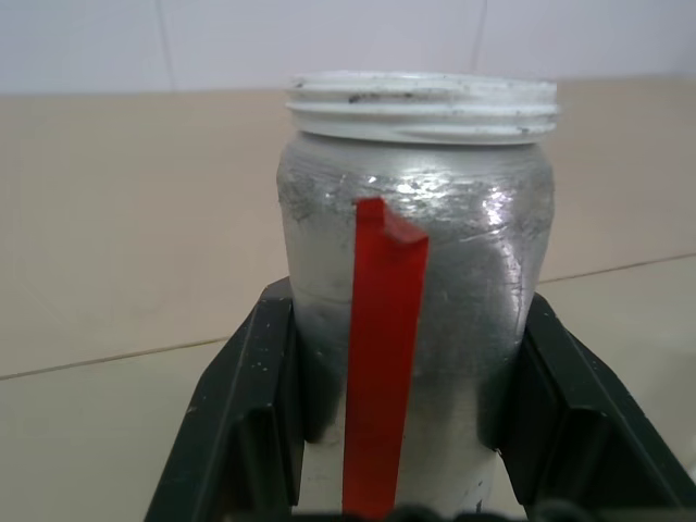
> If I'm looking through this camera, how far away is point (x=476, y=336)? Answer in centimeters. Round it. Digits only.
6
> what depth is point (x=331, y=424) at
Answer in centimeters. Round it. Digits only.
7
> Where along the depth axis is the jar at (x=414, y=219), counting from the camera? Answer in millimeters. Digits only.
56
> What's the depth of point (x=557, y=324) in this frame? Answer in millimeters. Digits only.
72
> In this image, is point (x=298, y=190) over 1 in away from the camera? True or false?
True.
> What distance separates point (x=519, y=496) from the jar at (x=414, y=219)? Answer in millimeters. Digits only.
51
